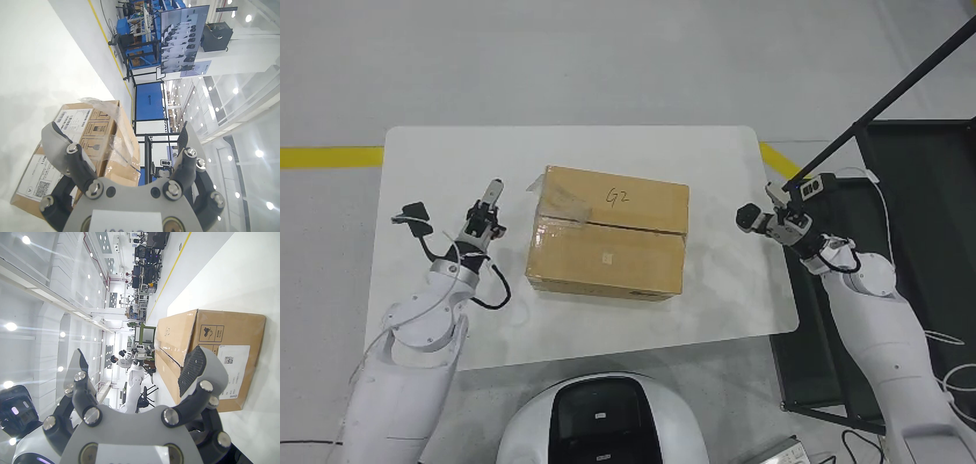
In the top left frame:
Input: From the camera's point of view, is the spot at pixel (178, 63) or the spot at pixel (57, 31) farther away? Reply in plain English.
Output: The spot at pixel (178, 63), I'd say.
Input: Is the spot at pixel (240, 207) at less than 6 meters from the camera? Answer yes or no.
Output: yes
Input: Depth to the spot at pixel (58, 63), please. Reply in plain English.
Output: Around 0.27 meters.
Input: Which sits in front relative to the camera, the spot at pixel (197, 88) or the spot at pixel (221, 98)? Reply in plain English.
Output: The spot at pixel (221, 98), by the look of it.
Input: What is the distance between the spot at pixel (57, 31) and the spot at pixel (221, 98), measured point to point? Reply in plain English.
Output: Close to 5.54 meters.
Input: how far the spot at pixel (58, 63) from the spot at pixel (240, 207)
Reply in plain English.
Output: Somewhere around 5.68 meters.
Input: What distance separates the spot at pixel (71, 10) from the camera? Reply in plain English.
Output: About 1.12 meters.
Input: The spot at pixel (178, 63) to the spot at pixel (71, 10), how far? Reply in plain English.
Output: About 2.42 meters apart.
